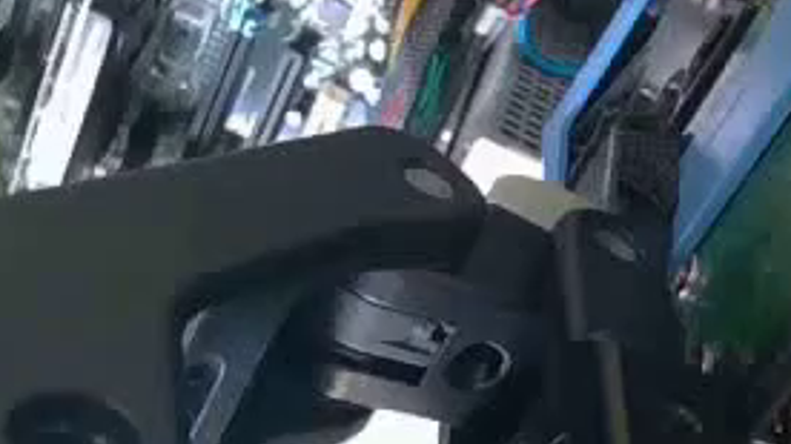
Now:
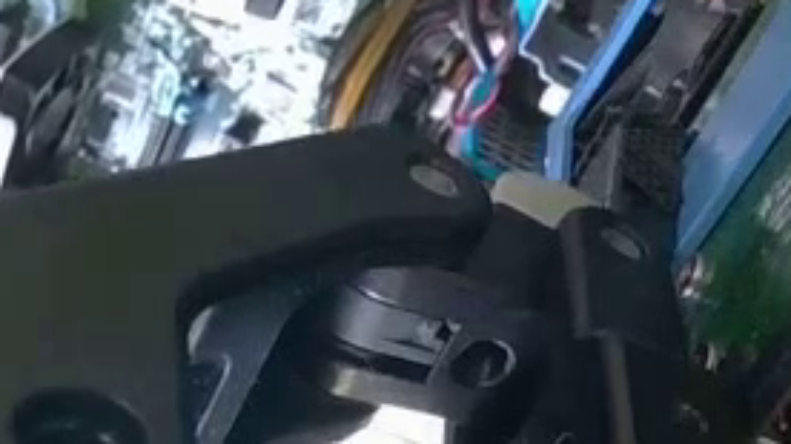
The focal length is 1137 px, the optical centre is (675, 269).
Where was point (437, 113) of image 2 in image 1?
[481, 28]
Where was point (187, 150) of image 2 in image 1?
[250, 67]
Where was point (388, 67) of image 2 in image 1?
out of view
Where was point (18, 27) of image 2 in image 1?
out of view
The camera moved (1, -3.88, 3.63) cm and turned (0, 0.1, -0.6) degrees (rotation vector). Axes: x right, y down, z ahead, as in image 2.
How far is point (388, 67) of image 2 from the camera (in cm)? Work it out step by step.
Same point in image 1: out of view, so can't triangulate
Depth by eye ≈ 31.8 cm
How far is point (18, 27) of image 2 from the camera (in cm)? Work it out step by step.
Same point in image 1: out of view, so can't triangulate
Depth by eye ≈ 37.6 cm
